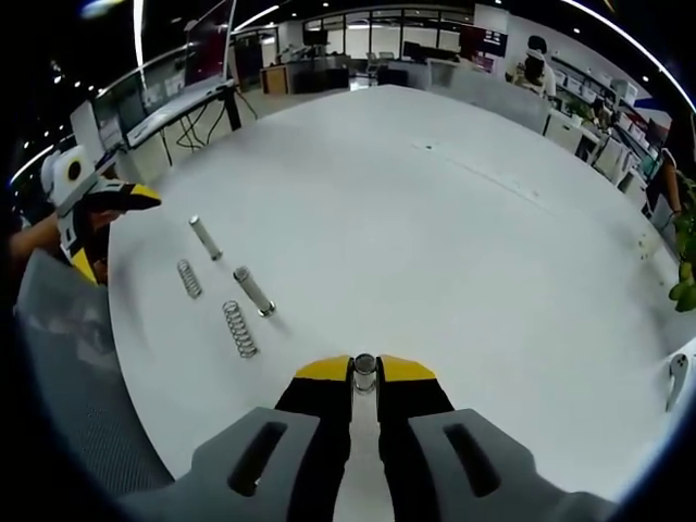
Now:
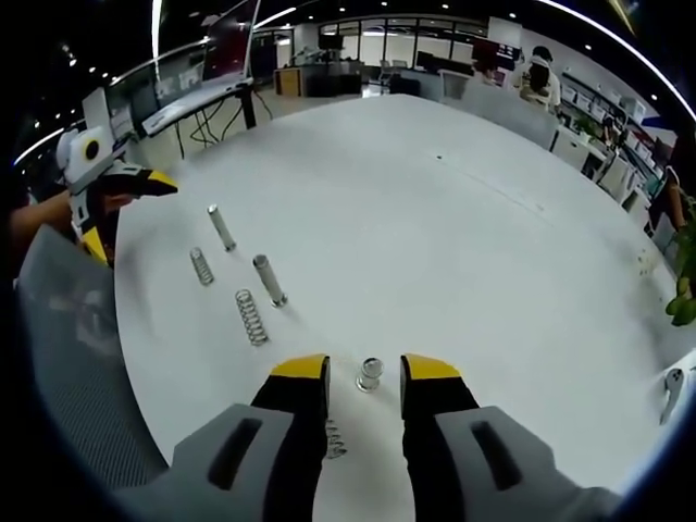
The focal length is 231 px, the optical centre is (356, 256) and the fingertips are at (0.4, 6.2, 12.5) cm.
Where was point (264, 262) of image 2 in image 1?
[245, 275]
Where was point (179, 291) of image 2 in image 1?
[170, 305]
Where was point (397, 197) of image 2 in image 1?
[385, 192]
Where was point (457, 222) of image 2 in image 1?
[449, 215]
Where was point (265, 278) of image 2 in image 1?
[249, 290]
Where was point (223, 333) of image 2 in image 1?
[213, 346]
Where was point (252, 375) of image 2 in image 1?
[244, 387]
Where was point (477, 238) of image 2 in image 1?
[471, 231]
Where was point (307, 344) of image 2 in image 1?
[297, 353]
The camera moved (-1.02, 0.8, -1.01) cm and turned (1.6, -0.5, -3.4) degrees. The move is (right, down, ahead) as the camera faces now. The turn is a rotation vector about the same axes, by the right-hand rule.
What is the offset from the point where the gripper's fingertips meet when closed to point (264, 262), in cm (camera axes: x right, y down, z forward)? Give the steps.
Same point in image 1: (245, 275)
Lens distortion: too large to triangulate
Estimated depth: about 15.5 cm
Right of the camera: about -6.5 cm
Down from the camera: about 0.4 cm
From the fingertips = (right, down, depth) - fingertips = (-6.5, 0.4, 15.5) - (0.4, 6.2, 12.5) = (-6.9, -5.8, 3.0) cm
Would closing now pinch that exact spot? no
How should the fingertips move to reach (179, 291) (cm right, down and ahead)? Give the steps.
Same point in image 1: (170, 305)
Lens distortion: too large to triangulate
Estimated depth: about 19.7 cm
Right of the camera: about -19.4 cm
Down from the camera: about 3.9 cm
From the fingertips = (right, down, depth) - fingertips = (-19.4, 3.9, 19.7) - (0.4, 6.2, 12.5) = (-19.8, -2.3, 7.2) cm
Would closing now pinch that exact spot? no
